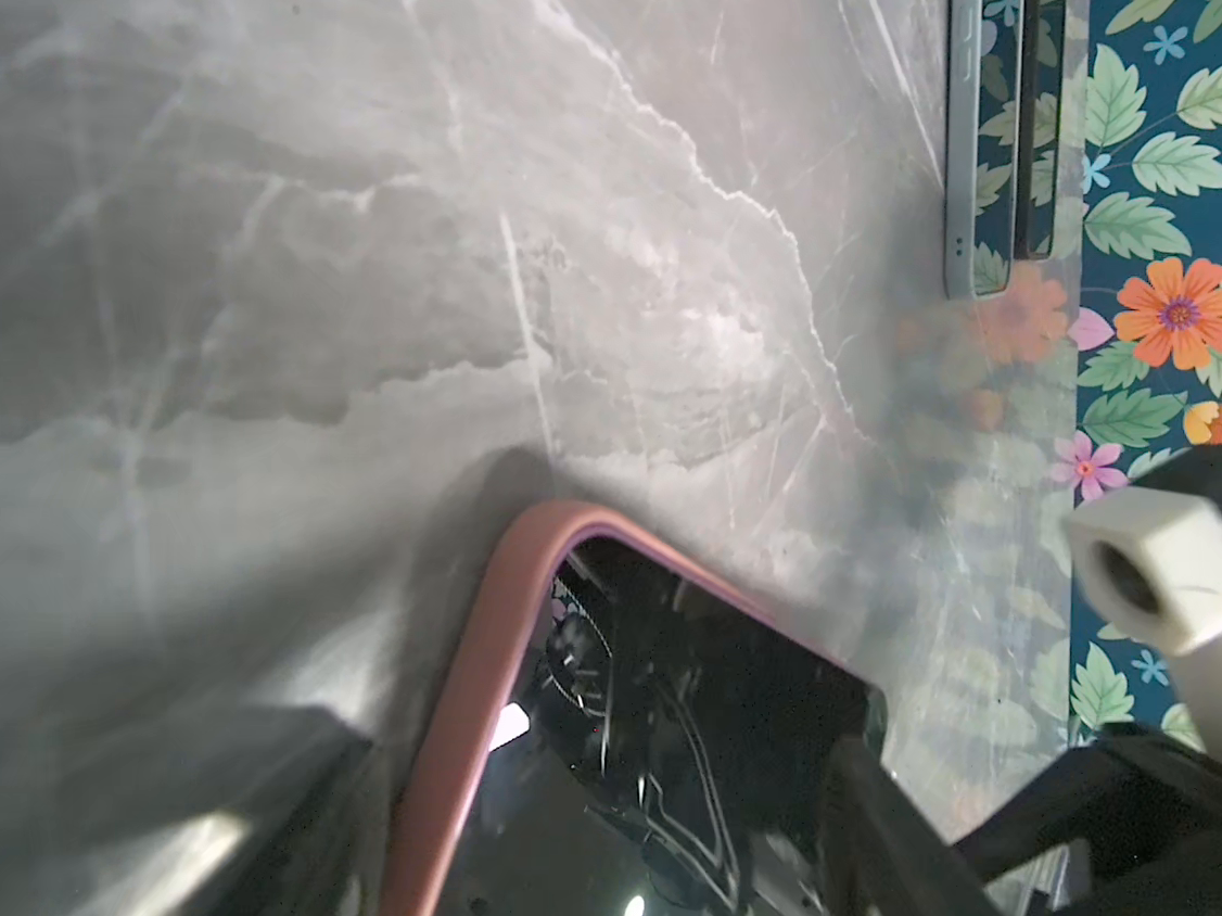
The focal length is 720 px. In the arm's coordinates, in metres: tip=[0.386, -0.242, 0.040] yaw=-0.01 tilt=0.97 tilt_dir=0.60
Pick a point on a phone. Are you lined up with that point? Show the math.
Phone: pixel (621, 837)
Spot straight below the gripper: (499, 738)
Error right in the image: about 0.026 m
Error up in the image: about -0.025 m
Image right, in the arm's axes = (cos(yaw), sin(yaw)) = (cos(-0.01), sin(-0.01)) = (1.000, -0.010)
Image up, in the arm's axes = (-sin(yaw), cos(yaw)) = (0.010, 1.000)
Move = error right * image right + error up * image up = 0.026 * (1.000, -0.010) + (-0.025) * (0.010, 1.000) = (0.026, -0.025) m
Goal = tip + move = (0.386, -0.242) + (0.026, -0.025) = (0.412, -0.267) m
Distance to move = sqrt(0.026^2 + (-0.025)^2) = 0.036 m
Lined up (within 0.02 m)? 0.036 >= 0.02, so no
